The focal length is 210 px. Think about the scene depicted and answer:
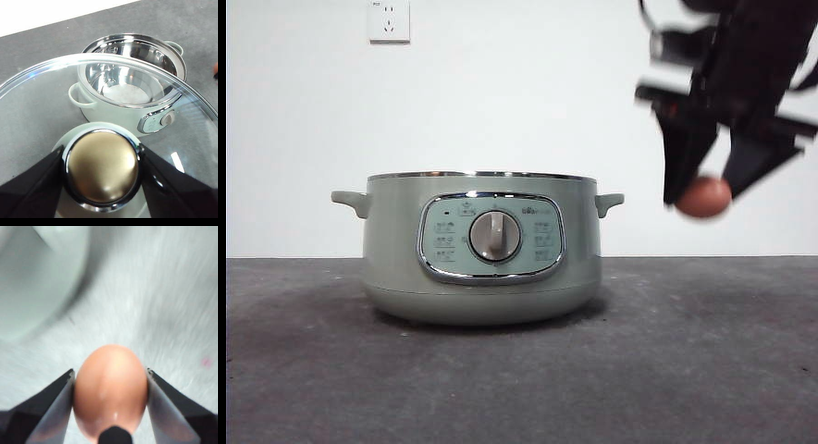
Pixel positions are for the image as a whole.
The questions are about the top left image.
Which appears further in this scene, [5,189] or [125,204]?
[125,204]

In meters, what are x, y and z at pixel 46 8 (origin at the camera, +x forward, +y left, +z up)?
(0.731, 0.224, 0.358)

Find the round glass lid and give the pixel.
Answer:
[20, 132]

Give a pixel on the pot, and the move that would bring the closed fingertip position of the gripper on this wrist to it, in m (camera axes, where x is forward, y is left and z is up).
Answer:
[134, 81], offset (0.438, -0.075, 0.102)

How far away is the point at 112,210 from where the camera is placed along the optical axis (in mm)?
100

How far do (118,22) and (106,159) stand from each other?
0.78 m

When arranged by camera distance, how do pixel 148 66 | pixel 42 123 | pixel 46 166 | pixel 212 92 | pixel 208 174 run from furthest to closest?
pixel 212 92 > pixel 42 123 > pixel 208 174 > pixel 148 66 > pixel 46 166

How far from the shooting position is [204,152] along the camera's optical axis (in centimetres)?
48.7

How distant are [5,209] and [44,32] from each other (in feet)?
2.58

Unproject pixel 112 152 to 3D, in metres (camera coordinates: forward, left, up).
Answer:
(0.107, -0.002, -0.023)

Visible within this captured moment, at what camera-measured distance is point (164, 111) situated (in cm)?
40.5

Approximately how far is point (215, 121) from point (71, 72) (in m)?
0.51

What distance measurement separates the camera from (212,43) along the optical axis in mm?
732

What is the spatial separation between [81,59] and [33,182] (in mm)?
134

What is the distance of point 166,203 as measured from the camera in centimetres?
8.6

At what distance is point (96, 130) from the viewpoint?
0.11 metres

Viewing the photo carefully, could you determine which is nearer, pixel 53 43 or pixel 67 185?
pixel 67 185

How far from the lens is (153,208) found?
0.10m

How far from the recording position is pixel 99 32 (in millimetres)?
758
